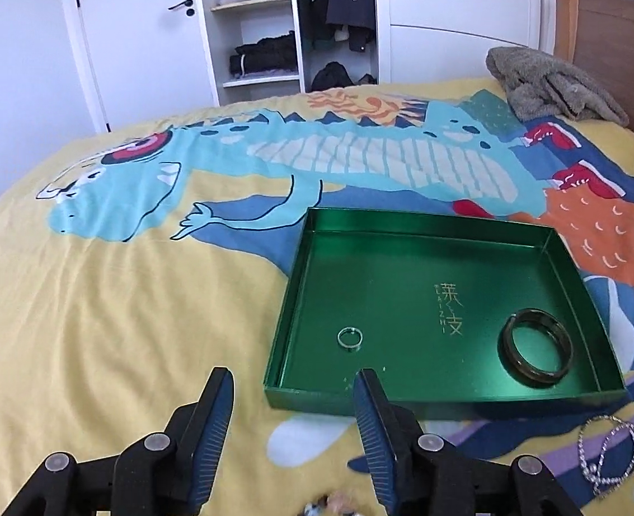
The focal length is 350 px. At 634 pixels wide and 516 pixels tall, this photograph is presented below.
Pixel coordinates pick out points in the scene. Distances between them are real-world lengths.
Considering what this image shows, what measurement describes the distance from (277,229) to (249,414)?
0.748ft

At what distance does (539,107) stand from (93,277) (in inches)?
34.76

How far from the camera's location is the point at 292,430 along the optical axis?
0.223 m

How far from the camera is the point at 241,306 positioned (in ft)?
1.034

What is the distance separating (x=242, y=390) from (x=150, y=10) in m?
2.239

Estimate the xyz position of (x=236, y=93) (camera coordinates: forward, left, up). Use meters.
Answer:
(1.512, 0.376, 0.807)

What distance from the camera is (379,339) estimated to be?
28.3cm

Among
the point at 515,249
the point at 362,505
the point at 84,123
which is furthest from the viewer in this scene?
the point at 84,123

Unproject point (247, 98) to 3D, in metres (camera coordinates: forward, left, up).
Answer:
(1.553, 0.331, 0.794)

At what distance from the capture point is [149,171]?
0.589 m

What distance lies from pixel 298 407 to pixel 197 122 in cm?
82.8

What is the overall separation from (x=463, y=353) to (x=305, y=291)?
0.156m

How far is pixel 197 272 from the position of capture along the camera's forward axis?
1.163 feet

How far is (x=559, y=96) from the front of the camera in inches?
21.90

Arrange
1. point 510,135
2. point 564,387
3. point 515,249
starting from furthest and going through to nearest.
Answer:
point 510,135 → point 515,249 → point 564,387

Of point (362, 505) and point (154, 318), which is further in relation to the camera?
point (154, 318)

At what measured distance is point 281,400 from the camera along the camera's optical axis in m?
0.226

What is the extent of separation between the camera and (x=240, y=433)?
0.222 m

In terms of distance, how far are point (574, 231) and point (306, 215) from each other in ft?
1.176

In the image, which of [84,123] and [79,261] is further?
[84,123]

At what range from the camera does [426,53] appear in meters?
1.201

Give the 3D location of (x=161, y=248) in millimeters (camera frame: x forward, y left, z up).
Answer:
(391, 189, 14)

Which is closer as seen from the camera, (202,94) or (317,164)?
(317,164)
